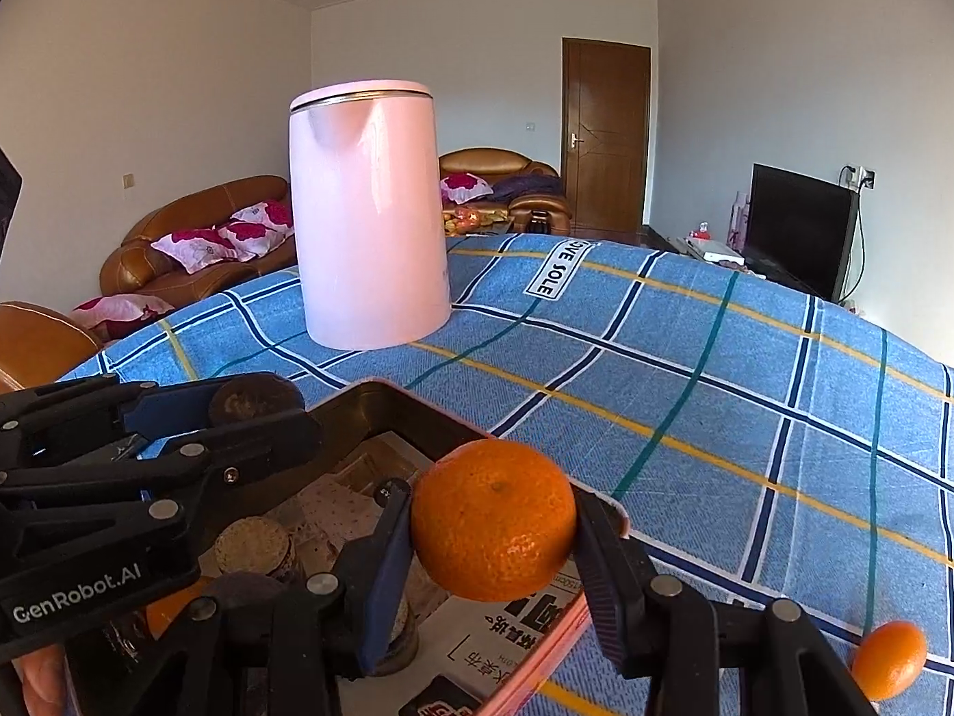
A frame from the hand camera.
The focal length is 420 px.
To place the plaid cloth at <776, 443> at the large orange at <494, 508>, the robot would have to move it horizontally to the left in the image.
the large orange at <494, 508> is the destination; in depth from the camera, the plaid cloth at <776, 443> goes closer
